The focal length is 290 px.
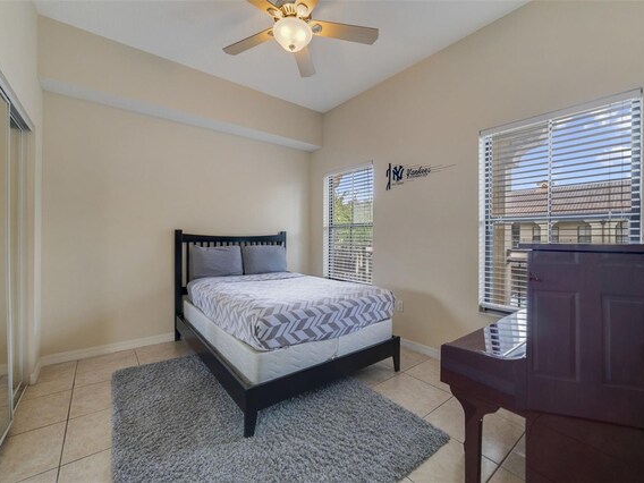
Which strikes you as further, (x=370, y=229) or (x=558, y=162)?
(x=370, y=229)

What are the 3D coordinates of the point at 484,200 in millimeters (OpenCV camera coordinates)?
(1433, -363, 2531)

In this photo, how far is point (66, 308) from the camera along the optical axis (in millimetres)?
2737

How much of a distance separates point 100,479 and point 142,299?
1.98 meters

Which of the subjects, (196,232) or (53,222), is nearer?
(53,222)

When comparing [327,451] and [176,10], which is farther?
[176,10]

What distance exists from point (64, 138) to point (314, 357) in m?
3.07

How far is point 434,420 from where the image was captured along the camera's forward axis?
1871 mm

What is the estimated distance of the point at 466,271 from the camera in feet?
8.48

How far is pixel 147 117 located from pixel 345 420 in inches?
137

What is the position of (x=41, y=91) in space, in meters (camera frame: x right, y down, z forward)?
(-2.51, -1.34, 2.58)

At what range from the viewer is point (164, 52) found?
284 cm

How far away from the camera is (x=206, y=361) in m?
2.29

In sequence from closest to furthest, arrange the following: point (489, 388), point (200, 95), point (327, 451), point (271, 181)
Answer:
point (489, 388)
point (327, 451)
point (200, 95)
point (271, 181)

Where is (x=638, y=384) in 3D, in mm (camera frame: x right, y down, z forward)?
(842, 381, 764)

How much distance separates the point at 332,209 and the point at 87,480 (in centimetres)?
353

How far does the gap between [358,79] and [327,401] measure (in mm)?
3270

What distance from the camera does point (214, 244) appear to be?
3.59 m

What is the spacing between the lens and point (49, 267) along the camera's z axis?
266 centimetres

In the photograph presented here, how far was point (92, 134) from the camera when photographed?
2855 millimetres

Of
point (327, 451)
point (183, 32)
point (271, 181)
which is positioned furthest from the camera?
point (271, 181)

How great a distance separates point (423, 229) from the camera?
9.60 feet

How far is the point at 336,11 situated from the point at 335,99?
148 centimetres
